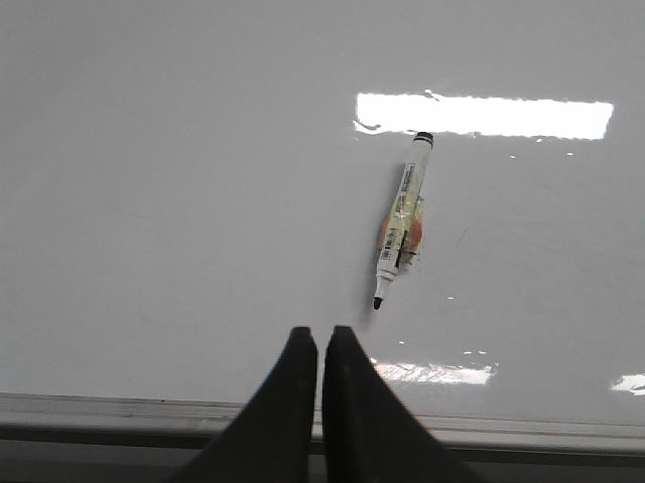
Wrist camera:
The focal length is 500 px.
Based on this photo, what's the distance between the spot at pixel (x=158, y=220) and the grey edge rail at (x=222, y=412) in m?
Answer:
0.140 m.
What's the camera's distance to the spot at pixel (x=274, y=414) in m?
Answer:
0.078 m.
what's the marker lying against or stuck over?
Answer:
it's over a small orange and yellowish patch on the pale, shiny surface.
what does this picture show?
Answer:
a dark two-fingered gripper points toward a pale glossy board with a metal edge, where a white marker with black ends sits over a small orange patch and bright light reflects off the surface.
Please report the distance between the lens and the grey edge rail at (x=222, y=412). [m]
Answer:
0.320 m.
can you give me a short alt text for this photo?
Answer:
a black-tipped white marker on a glossy pale board, with a dark gripper in the foreground.
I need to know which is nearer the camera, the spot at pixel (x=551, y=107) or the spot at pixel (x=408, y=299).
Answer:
The spot at pixel (x=408, y=299).
